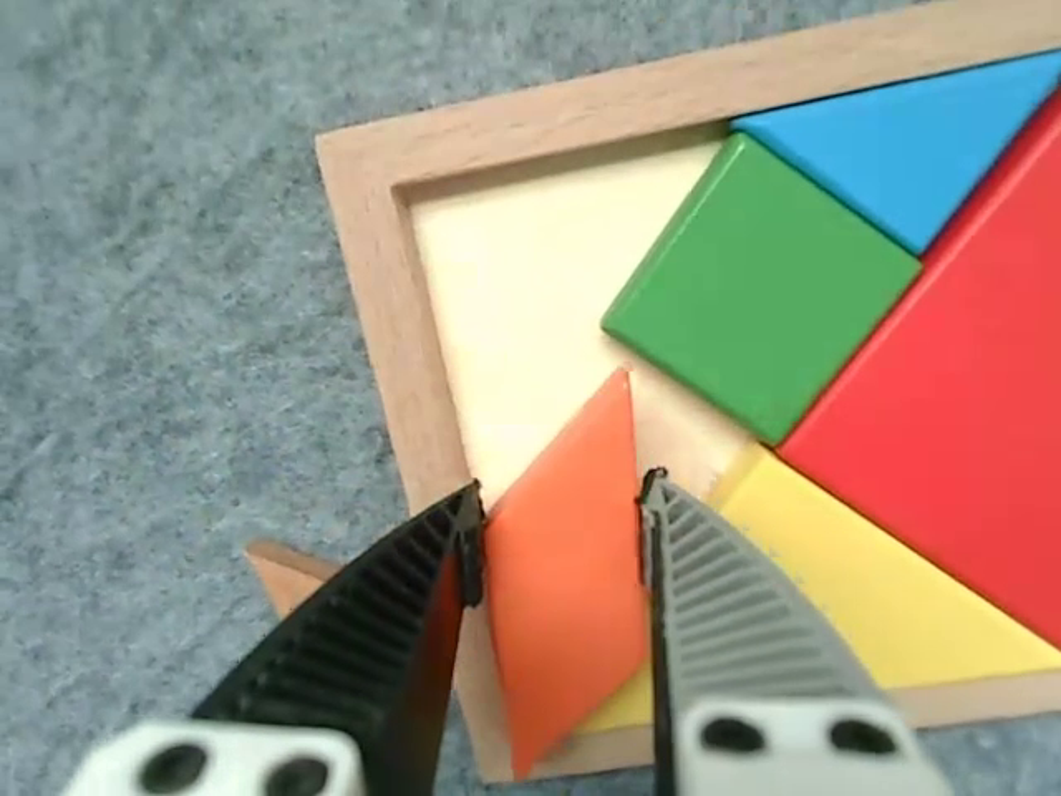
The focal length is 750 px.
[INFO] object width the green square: 0.035 metres
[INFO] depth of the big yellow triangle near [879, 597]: 0.128 metres
